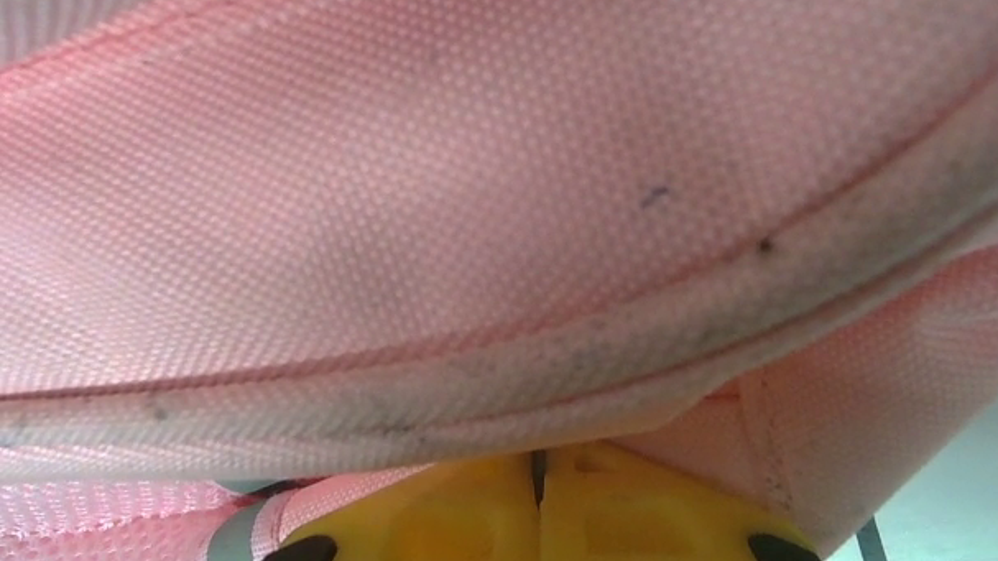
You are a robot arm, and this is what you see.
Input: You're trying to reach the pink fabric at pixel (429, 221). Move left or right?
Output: left
